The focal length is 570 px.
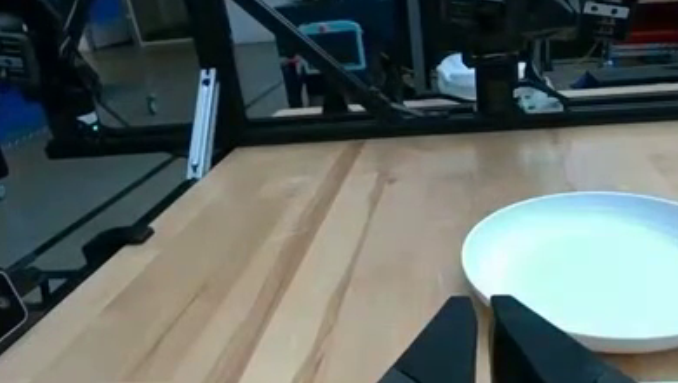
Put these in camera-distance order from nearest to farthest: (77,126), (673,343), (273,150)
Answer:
(673,343) → (273,150) → (77,126)

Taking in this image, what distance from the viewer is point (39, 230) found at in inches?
121.09

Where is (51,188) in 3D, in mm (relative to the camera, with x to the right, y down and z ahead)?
(-1702, -8, 3670)

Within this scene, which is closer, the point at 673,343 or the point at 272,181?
the point at 673,343

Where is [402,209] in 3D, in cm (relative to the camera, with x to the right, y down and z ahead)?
(6.3, 1.8, 53.8)

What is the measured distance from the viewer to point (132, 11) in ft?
17.15

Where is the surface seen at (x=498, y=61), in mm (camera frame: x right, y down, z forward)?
(199, -161, 684)

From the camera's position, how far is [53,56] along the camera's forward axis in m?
0.79

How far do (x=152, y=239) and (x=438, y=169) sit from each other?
0.988 feet

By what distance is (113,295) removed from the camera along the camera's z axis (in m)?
0.48

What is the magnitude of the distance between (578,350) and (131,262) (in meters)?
0.50

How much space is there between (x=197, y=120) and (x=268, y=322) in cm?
41.2

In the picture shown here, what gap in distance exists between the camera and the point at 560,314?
1.113 ft

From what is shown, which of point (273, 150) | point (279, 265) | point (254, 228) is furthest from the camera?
point (273, 150)

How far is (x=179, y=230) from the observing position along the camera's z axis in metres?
0.57

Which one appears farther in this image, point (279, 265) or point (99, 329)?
point (279, 265)

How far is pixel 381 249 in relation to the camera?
0.47 metres

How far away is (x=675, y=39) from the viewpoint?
10.579 ft

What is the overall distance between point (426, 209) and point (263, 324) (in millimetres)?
203

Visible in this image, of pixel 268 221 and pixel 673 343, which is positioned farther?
pixel 268 221

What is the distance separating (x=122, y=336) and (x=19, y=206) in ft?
11.28

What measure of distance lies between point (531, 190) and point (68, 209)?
323.5cm

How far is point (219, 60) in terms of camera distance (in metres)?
0.76
